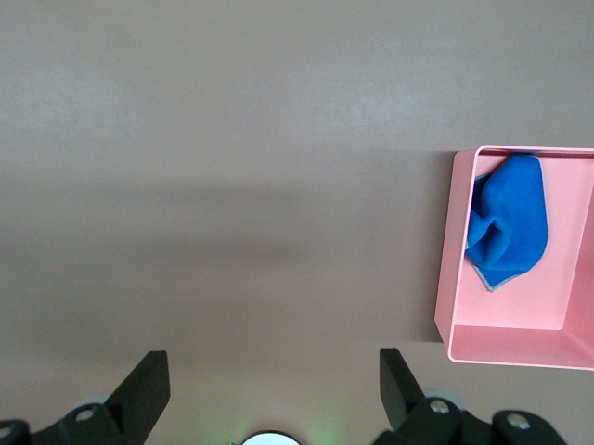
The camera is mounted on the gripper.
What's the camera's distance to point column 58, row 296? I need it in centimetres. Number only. 67.4
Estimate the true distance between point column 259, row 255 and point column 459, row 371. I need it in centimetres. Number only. 42.4
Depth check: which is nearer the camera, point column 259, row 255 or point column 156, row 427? point column 259, row 255
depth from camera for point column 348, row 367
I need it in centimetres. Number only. 66.7
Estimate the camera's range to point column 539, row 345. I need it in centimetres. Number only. 58.3
